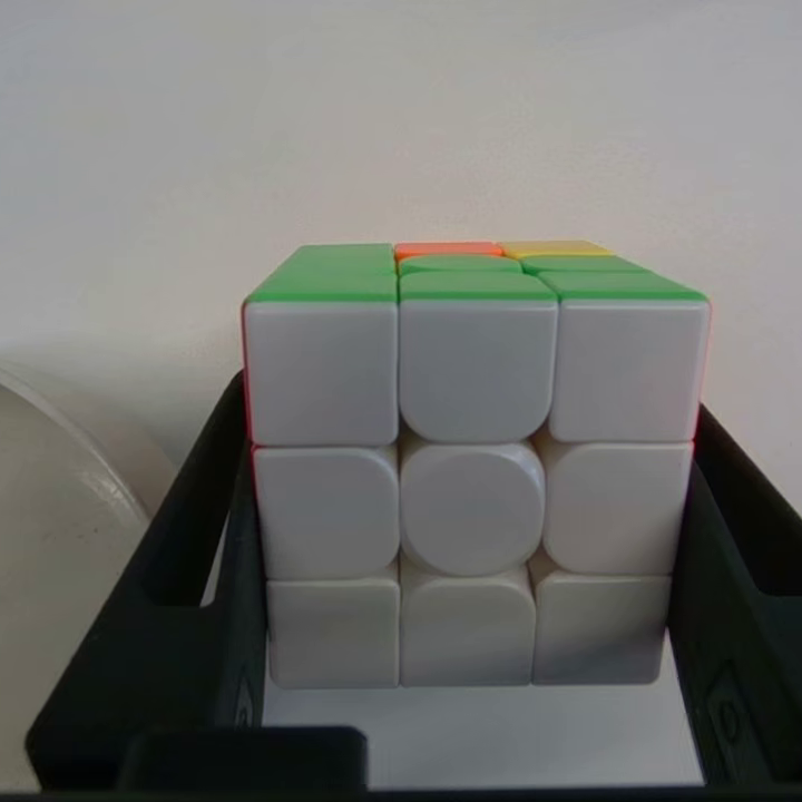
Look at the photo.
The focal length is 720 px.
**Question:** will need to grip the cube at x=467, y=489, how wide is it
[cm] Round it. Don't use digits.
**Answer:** two centimetres

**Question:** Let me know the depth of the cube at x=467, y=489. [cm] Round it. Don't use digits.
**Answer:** ten centimetres

